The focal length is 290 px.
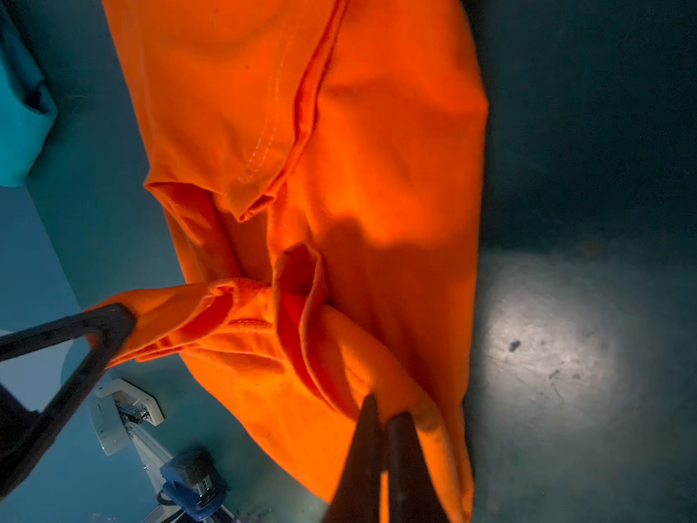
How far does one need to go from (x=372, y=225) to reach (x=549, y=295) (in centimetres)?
6.9

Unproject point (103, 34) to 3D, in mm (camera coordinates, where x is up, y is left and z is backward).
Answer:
(146, 167, -211)

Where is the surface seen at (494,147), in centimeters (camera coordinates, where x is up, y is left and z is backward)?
(3.6, -4.9, -9.3)

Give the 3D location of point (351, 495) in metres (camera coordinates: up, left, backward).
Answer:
(-0.044, -0.001, -0.061)

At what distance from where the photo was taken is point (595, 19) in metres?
0.069

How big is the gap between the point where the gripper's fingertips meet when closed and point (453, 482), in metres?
0.054

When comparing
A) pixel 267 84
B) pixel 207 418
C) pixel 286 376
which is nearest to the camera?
pixel 267 84

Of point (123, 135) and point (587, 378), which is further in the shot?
point (123, 135)

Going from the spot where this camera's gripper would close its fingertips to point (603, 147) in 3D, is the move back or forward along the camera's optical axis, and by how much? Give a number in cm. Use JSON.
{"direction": "back", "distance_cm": 1.9}

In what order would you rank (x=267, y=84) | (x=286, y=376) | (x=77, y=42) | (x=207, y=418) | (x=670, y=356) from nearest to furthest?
(x=670, y=356) → (x=267, y=84) → (x=286, y=376) → (x=77, y=42) → (x=207, y=418)

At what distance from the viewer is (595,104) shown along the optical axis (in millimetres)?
75

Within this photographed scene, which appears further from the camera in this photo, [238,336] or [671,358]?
[238,336]

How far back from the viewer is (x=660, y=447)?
0.311 feet

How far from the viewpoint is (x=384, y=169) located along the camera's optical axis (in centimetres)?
10.4

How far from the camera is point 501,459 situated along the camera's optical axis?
0.136 meters

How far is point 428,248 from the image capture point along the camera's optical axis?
0.105m

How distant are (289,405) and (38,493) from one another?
68.0cm

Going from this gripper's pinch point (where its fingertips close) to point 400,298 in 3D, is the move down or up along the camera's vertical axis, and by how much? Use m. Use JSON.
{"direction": "up", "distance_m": 0.033}

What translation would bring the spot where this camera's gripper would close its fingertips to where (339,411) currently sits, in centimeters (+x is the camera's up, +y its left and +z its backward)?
(-0.9, 1.1, -2.4)

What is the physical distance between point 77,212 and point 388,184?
0.427 meters

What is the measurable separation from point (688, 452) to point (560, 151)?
104mm

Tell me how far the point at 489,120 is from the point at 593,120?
2.9 cm

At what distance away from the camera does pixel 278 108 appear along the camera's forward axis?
0.392 feet

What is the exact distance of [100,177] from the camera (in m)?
0.297

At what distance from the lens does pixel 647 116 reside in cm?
7.0

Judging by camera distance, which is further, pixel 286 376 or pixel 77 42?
pixel 77 42

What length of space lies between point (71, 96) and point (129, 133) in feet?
0.310
